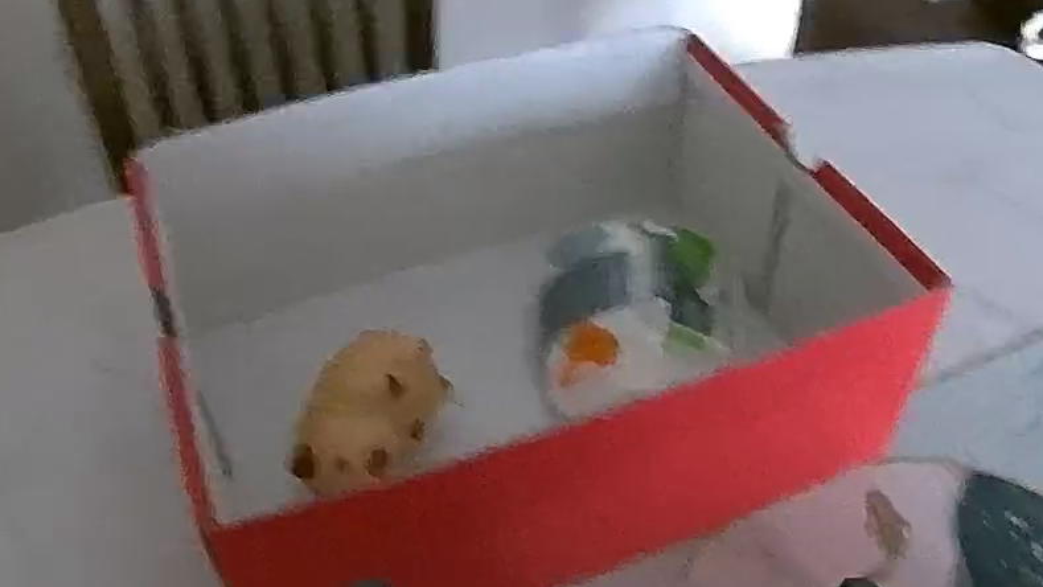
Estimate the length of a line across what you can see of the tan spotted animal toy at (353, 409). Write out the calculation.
True size ≈ 5.1 cm
Edges: (312, 388), (422, 444)
Apparent size = √((422 − 312)² + (444 − 388)²) = 123 px
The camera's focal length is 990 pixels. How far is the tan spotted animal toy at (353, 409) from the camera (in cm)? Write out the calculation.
Distance = focal length × true size / apparent size = 990 × 5.1 / 123 = 41.0 cm
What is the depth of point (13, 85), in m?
1.00
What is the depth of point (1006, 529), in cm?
41.6
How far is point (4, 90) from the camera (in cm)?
100.2
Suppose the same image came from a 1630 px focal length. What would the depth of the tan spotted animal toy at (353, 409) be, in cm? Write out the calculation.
Distance = focal length × true size / apparent size = 1630 × 5.1 / 123 = 67.6 cm
